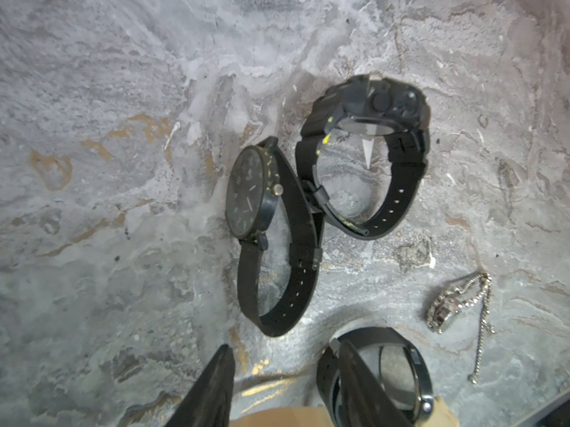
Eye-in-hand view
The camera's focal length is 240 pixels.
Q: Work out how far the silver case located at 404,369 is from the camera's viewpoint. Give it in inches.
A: Maybe 5.1 in.
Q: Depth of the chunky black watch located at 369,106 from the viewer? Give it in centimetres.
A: About 10.7 cm.
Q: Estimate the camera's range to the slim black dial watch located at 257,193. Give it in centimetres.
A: 9.7 cm from the camera.
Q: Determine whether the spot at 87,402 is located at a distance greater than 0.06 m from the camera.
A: Yes.
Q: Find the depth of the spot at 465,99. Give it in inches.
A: About 7.8 in from the camera.
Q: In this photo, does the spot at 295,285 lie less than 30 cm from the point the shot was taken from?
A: Yes.
